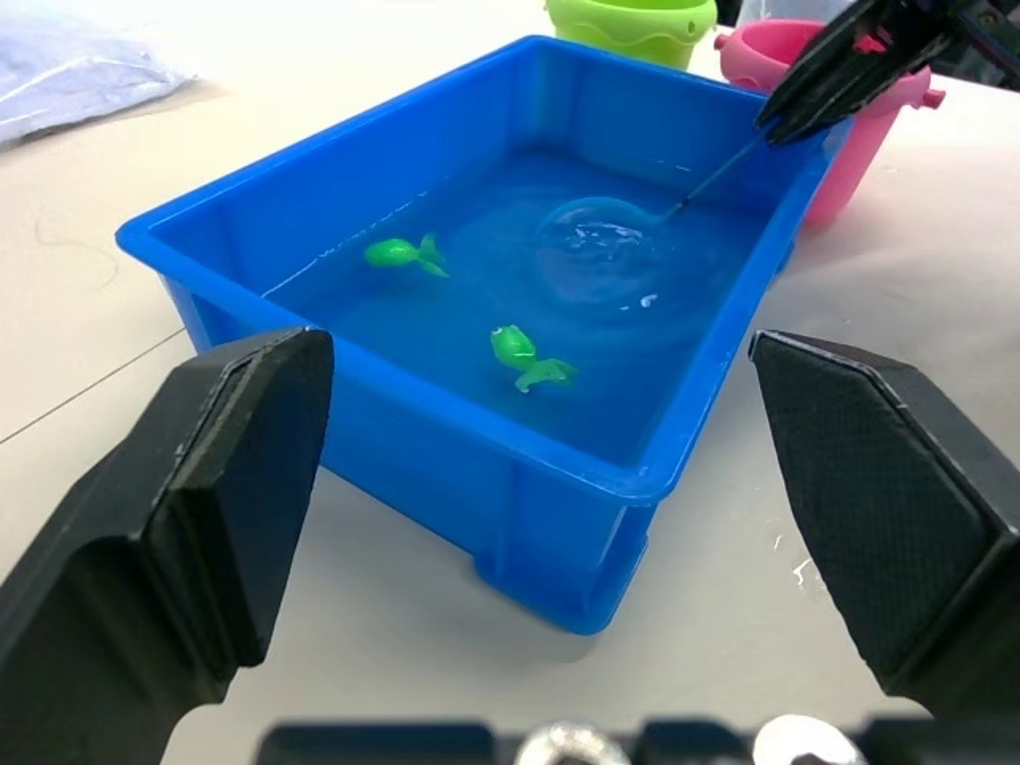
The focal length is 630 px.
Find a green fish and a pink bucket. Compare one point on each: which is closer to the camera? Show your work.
Green fish: pixel (391, 254), depth: about 28.7 cm
Pink bucket: pixel (776, 39), depth: about 37.1 cm
Compare the depths: 28.7 < 37.1
Closer to the camera: green fish
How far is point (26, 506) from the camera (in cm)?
20.8
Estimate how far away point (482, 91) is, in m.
0.330
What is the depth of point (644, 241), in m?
0.325
